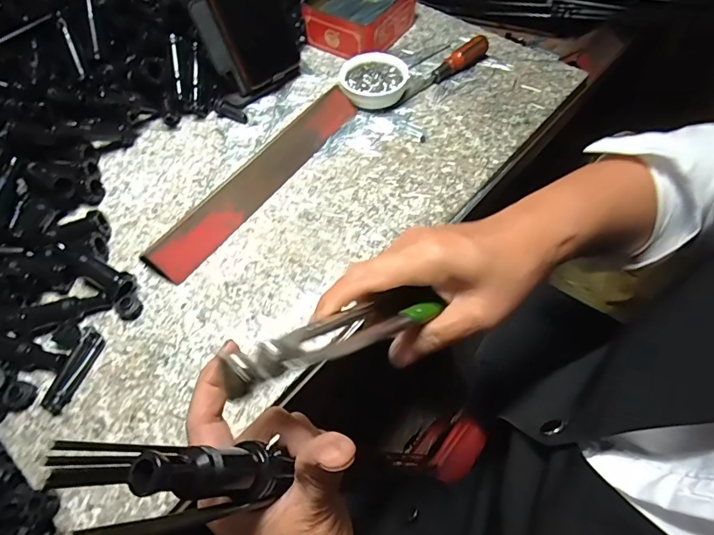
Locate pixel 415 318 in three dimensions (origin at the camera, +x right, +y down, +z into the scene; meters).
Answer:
(0.032, 0.028, 0.237)

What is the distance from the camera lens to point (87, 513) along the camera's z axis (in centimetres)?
27.2

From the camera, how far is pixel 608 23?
53.8 centimetres

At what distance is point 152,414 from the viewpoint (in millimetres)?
303

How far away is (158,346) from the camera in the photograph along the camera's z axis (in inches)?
13.00

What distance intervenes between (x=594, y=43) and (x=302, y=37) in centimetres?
37.3

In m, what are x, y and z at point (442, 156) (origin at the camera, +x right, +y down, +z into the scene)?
(0.086, -0.112, 0.433)

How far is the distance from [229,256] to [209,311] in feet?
0.178

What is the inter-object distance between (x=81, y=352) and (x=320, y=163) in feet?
0.864

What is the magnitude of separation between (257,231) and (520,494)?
28.5 centimetres

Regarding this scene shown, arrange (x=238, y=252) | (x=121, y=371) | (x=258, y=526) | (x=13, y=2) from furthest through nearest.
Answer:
1. (x=13, y=2)
2. (x=238, y=252)
3. (x=121, y=371)
4. (x=258, y=526)

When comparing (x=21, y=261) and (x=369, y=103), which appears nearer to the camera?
(x=21, y=261)

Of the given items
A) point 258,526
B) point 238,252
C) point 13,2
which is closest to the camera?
point 258,526

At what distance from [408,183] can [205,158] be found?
20.8 cm

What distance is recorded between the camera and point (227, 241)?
383mm

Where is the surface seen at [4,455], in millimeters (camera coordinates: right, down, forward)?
(-238, 127, 291)

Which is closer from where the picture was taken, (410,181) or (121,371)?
(121,371)

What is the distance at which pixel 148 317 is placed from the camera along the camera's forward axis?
344 mm

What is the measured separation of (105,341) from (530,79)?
19.98 inches

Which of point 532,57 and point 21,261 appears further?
point 532,57

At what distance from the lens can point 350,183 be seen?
417mm

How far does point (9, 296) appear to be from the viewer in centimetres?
33.8

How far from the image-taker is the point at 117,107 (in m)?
0.435
